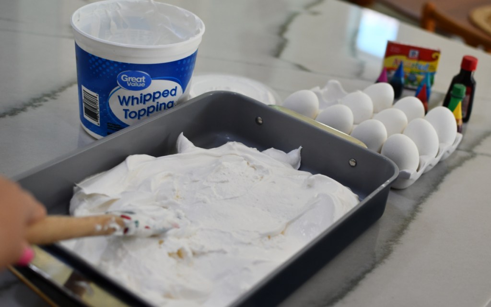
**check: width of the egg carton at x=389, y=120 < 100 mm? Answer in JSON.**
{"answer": true}

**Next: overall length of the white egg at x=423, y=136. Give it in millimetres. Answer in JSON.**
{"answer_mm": 56}

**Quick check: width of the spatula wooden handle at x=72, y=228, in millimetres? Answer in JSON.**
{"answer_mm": 19}

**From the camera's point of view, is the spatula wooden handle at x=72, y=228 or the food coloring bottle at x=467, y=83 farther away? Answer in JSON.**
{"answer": "food coloring bottle"}

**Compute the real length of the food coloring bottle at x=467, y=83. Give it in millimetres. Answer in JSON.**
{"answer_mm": 97}

